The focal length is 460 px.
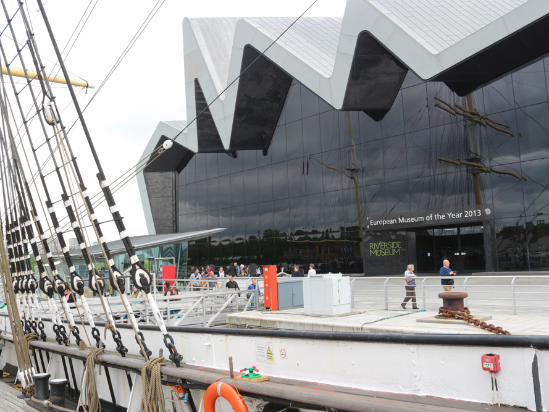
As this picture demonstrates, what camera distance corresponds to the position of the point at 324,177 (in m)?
27.8

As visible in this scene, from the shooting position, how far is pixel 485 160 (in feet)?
70.3

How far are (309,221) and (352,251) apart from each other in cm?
361

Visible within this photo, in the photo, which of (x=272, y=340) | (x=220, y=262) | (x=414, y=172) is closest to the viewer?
(x=272, y=340)

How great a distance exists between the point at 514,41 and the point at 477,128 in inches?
165

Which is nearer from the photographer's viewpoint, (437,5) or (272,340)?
(272,340)

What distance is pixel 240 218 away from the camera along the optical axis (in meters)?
33.4

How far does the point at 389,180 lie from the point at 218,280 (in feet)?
34.0

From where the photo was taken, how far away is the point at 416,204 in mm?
23661

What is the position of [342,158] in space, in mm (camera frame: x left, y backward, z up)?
(-3907, -26798, 2738)

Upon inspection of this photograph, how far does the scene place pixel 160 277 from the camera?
27898 mm

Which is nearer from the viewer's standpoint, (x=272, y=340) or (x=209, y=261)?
(x=272, y=340)

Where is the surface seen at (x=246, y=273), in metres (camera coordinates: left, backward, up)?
(1.93, -31.49, -4.57)

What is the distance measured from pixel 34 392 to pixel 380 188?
63.2ft

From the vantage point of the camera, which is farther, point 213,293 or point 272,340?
point 213,293

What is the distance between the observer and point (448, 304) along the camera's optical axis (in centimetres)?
821

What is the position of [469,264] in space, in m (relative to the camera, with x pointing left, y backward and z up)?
(-9.38, -22.54, -2.80)

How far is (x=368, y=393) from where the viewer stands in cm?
482

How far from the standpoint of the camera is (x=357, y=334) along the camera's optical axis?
16.5 feet

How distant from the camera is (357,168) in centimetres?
2609

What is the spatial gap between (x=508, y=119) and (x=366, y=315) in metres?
13.9

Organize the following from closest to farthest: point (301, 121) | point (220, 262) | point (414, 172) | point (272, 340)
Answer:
1. point (272, 340)
2. point (414, 172)
3. point (301, 121)
4. point (220, 262)

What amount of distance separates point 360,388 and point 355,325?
4457 mm
